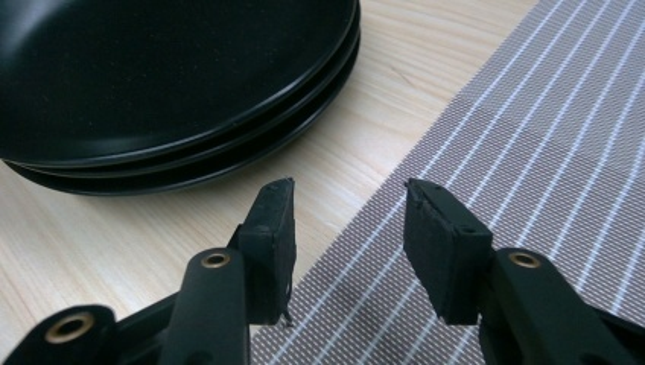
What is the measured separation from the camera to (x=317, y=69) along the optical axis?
0.144 m

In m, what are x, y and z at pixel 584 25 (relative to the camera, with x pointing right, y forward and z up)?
(0.173, 0.216, 0.104)

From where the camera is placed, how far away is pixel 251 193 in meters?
0.164

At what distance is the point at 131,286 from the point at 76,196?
2.58 inches

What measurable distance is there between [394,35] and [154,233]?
0.630 ft

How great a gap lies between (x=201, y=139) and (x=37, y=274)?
0.106 m

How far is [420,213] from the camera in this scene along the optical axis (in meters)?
0.085

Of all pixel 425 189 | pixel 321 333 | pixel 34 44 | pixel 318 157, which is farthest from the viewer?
pixel 34 44

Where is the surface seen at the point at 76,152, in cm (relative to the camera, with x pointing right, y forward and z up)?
(-9.3, 12.4, 1.1)

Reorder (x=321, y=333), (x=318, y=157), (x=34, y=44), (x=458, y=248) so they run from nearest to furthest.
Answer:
(x=458, y=248)
(x=321, y=333)
(x=318, y=157)
(x=34, y=44)

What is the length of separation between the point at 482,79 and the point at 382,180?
94 mm

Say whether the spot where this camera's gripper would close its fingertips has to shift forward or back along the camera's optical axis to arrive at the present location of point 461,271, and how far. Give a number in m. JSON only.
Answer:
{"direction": "back", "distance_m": 0.042}

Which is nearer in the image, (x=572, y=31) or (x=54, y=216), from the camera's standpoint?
(x=54, y=216)

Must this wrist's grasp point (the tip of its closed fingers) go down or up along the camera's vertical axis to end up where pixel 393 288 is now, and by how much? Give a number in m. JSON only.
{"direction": "down", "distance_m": 0.037}

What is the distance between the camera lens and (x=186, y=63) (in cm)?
19.6

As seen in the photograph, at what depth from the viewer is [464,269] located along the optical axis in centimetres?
7.0

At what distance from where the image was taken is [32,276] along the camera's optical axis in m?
0.149

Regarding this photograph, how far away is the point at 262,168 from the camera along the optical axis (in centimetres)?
17.3

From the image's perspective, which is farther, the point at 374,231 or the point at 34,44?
the point at 34,44

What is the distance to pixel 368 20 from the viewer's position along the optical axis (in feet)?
0.775

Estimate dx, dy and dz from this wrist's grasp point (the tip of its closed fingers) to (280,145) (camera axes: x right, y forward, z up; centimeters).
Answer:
(-2.7, 3.4, 2.3)

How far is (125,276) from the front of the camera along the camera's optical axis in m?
0.146

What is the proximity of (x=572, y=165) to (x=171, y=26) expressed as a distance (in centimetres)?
24.7

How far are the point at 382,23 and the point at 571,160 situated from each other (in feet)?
0.485

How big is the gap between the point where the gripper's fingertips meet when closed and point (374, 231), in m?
0.043

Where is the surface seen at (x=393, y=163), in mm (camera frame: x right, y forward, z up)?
(36, 168, 9)
